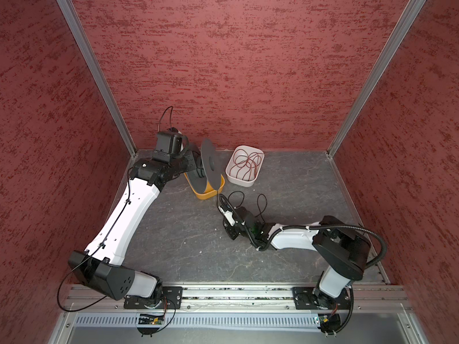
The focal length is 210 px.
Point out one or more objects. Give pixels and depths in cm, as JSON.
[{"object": "red thin cable", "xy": [246, 163], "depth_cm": 117.5}, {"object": "white plastic tray", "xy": [245, 162], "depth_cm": 117.9}]
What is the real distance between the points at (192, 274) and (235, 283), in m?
0.17
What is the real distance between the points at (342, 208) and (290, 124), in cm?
49.4
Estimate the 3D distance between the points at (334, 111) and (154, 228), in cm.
104.8
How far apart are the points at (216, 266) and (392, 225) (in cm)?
72.0
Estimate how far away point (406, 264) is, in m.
0.76
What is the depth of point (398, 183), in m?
0.79
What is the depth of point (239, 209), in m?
0.73
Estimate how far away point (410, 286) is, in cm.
74.8
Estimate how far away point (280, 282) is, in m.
0.80
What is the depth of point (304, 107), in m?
1.03
